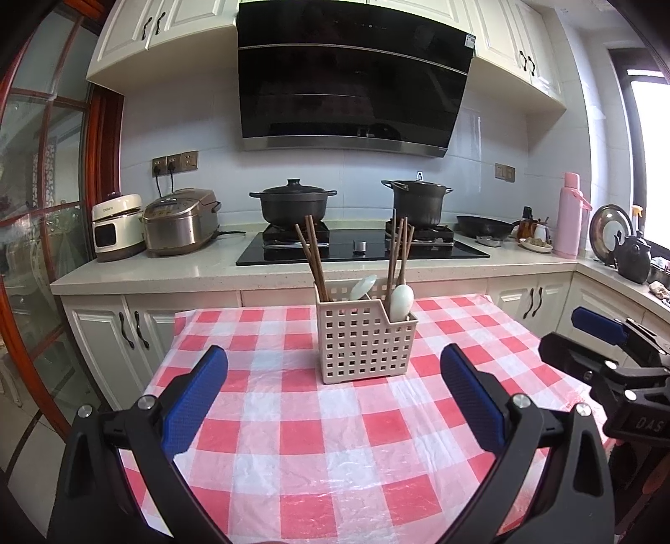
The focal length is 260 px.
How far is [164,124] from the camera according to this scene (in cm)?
89.2

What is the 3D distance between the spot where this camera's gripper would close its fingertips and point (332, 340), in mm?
232

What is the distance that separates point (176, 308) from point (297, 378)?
1.430 feet

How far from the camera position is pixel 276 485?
21.4 cm

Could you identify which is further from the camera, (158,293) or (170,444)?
(158,293)

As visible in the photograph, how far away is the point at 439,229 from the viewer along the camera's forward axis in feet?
2.919

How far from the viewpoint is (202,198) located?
0.795 m

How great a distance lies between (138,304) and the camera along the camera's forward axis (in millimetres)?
592

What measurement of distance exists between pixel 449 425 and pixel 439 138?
112.3cm

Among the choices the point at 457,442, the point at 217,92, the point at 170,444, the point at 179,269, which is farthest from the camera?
the point at 217,92

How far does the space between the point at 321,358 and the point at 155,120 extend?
1.333 metres

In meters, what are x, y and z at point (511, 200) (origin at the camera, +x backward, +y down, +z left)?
(-1.269, -0.459, -1.084)

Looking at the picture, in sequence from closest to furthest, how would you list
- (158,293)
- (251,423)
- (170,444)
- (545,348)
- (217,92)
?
(170,444)
(545,348)
(251,423)
(158,293)
(217,92)

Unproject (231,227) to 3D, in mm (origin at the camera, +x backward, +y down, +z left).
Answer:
(-1115, -220, 471)

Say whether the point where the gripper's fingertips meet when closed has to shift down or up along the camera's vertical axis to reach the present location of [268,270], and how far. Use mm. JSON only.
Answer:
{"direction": "up", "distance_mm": 48}

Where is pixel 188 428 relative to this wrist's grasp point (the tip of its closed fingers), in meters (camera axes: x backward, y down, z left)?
(0.065, 0.016, 0.048)

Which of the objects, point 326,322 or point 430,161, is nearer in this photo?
point 326,322

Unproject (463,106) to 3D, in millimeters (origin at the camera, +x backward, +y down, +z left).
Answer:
(-1055, -923, -706)

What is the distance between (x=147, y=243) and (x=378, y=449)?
35.99 inches

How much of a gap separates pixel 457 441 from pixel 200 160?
1.305 metres

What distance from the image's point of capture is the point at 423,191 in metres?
0.827

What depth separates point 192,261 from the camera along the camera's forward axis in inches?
27.41

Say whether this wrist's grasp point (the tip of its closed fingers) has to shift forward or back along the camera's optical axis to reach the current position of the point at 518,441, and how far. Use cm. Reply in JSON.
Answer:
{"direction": "back", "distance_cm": 8.4}

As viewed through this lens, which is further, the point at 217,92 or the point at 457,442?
the point at 217,92

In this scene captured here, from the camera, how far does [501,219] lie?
1302mm

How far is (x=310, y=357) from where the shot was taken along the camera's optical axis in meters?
0.454

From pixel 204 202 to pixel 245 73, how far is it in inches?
20.16
